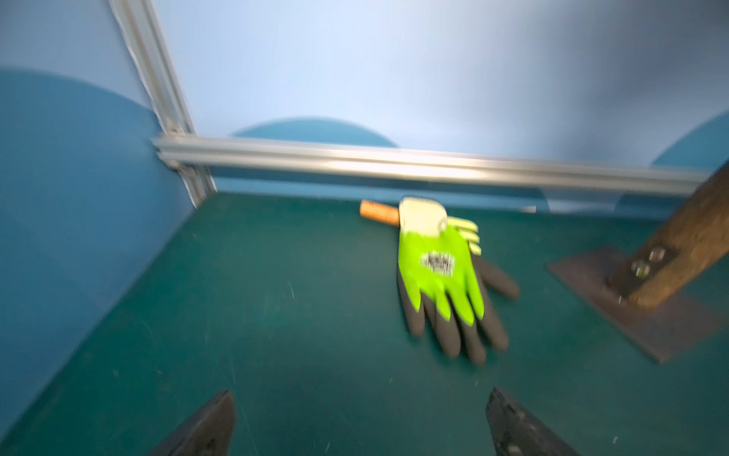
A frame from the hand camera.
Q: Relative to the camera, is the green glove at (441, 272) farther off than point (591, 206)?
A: no
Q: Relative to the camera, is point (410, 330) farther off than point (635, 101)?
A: no
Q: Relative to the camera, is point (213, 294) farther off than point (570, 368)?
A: yes
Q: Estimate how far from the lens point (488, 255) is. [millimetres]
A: 358
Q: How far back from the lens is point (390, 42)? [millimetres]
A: 338
